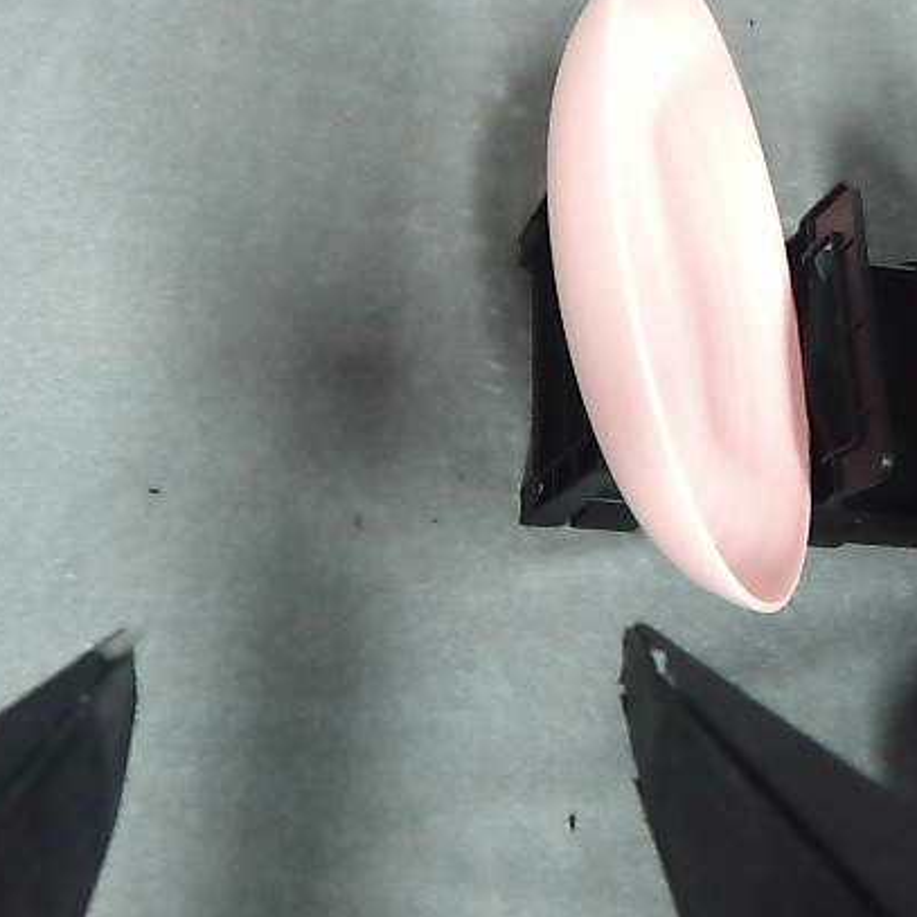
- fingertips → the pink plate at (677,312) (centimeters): 28
